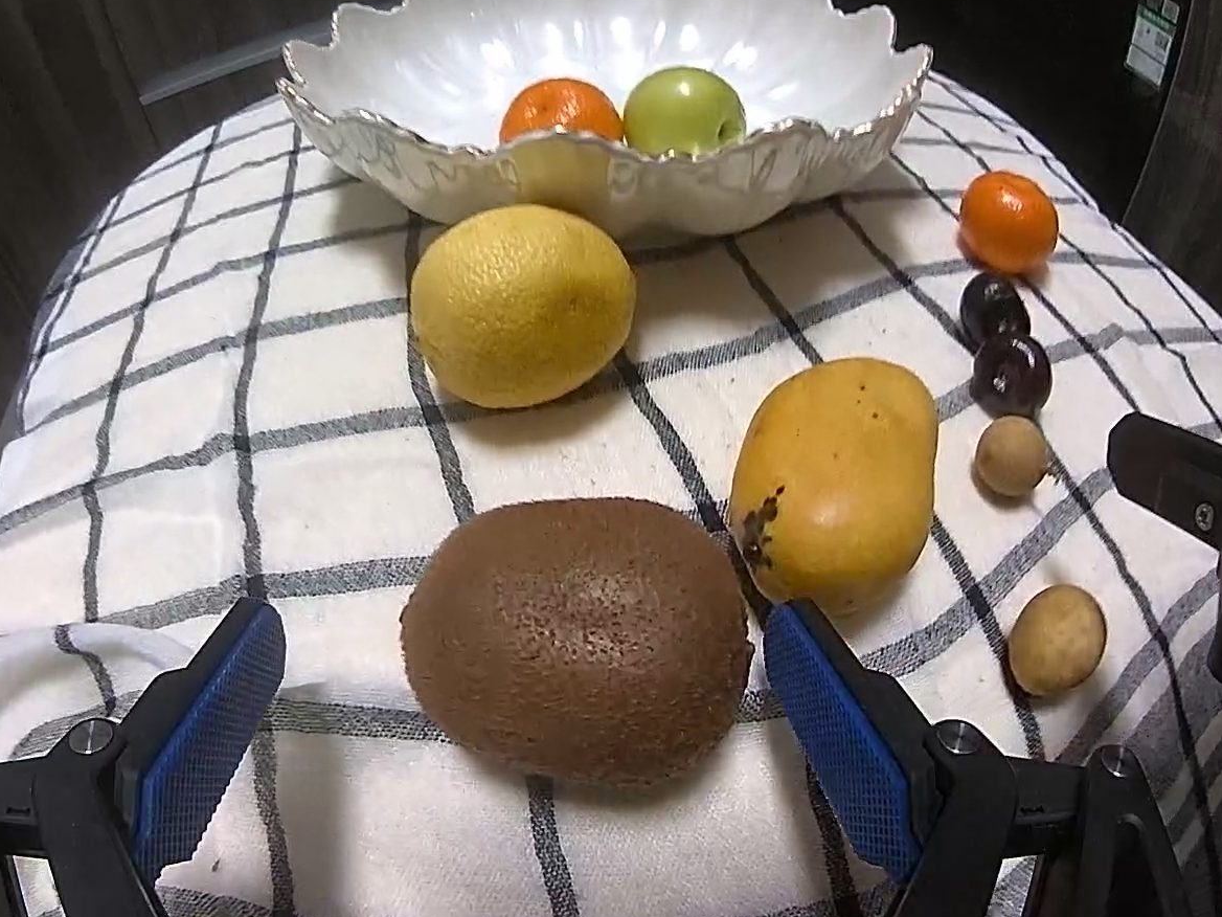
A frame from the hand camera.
What is the depth value of the kiwi at (574, 640) (centimeters)?
Answer: 9.2 centimetres.
What is the depth value of the white scalloped bowl (centimeters)?
Answer: 29.7 centimetres.
What is the depth value of the green apple (centimeters)?
Answer: 21.2 centimetres.
What is the depth value of the lemon at (522, 299) (centimeters)?
Answer: 15.0 centimetres.
To grasp the lemon at (522, 299), what opening width is needed (centimeters)?
Answer: 5.8 centimetres.
